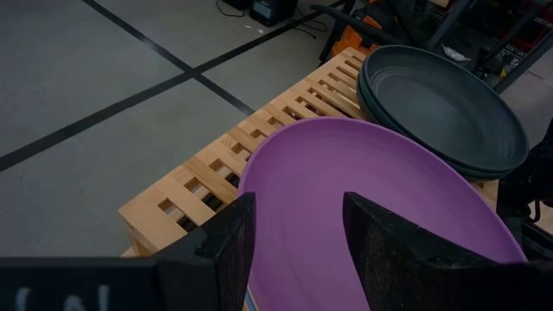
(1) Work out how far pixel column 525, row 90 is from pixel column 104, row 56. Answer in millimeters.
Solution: It's about 3845 millimeters.
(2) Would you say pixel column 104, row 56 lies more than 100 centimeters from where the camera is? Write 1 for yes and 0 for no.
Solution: 1
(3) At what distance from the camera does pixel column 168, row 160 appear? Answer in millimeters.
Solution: That's 1303 millimeters.
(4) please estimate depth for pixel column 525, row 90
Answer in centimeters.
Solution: Pixel column 525, row 90 sits about 290.6 centimeters away.
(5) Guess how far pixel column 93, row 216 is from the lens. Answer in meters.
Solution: Pixel column 93, row 216 sits about 1.061 meters away.
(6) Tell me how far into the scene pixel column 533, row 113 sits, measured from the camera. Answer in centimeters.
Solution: Roughly 260.1 centimeters from the viewpoint.
